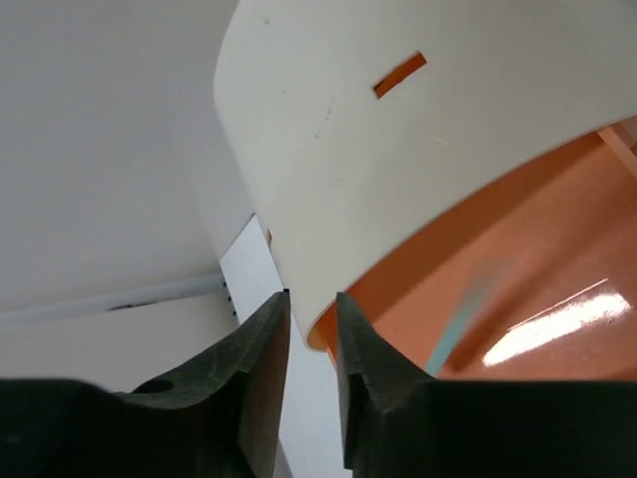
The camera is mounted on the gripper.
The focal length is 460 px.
Is the open orange drawer @ (530, 262) or the pale teal stick @ (459, 318) the nearer one?
Answer: open orange drawer
What's the camera's distance to the cream cylindrical organizer @ (413, 120) in m? Leave out the unit.
Answer: 0.166
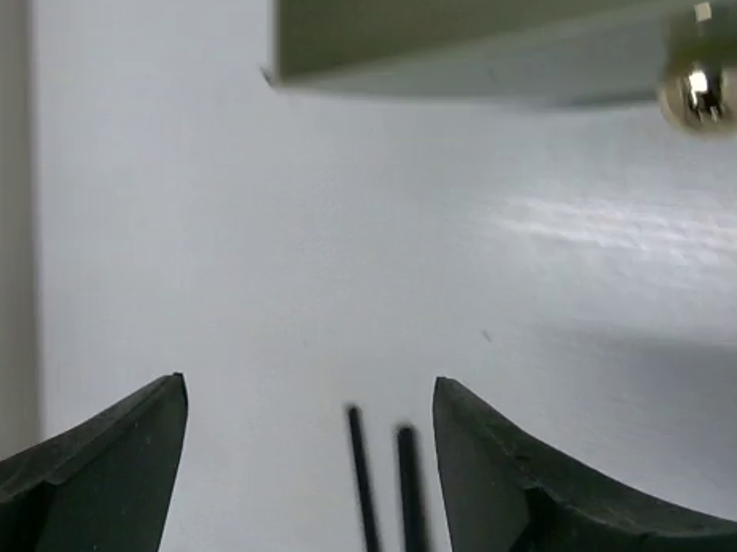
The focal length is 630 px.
Is the gold knob @ (720, 81) or the point at (352, 353) the nearer one?
Answer: gold knob @ (720, 81)
What's the camera's distance to the point at (441, 320) in m? Leave out the unit.
Answer: 0.266
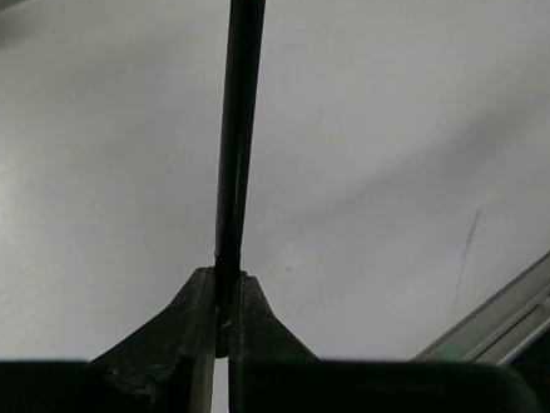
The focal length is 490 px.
Is the thin black stick @ (241, 86) or the point at (48, 244) the nearer one?
Answer: thin black stick @ (241, 86)
What's the camera's distance to the point at (520, 292) in m? Leave out the unit.
Answer: 0.481
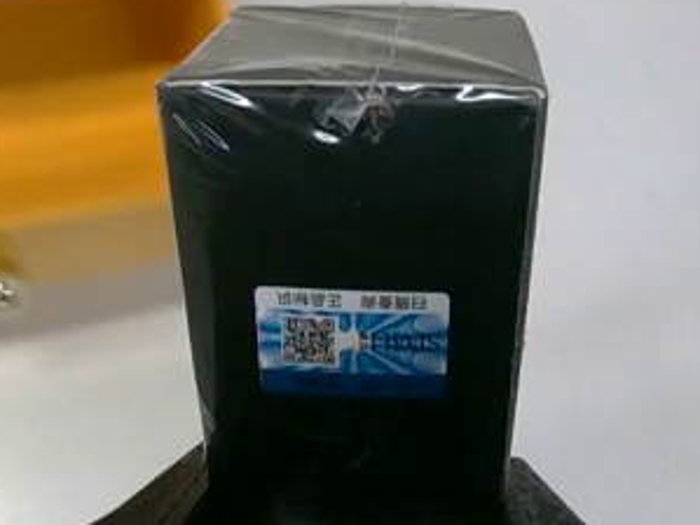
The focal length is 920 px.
Is the point at (600, 418) or the point at (644, 52) the nearer one?
Answer: point at (600, 418)
What's the camera's distance to the point at (420, 392) in m? Leave out the unit.
Answer: 0.112
